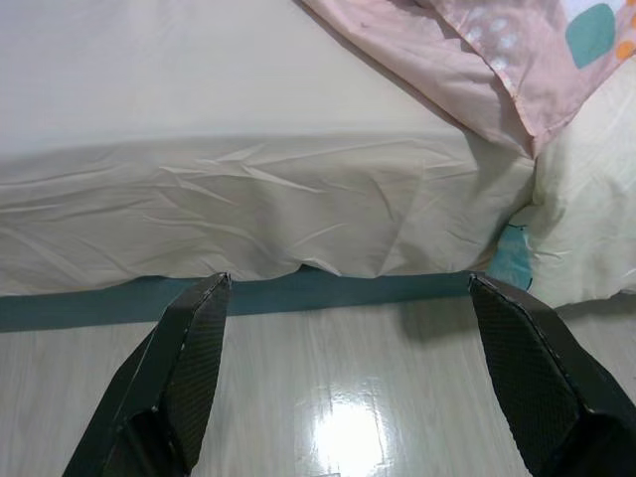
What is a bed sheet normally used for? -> Covering a mattress
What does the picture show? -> A robot gripper's two black fingers are over a pale, shiny floor beside a bed with a cream sheet and a pink patterned cloth at the upper right.
Need depth of point (471, 72) from the camera. -> Around 353mm.
Given 1600mm, is the pale wood floor at pixel (338, 398) nearer the camera than that? -> Yes.
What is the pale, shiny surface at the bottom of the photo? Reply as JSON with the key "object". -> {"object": "floor"}
How much distance lies between the pale wood floor at pixel (338, 398) and point (84, 214), point to point? -> Around 495mm.
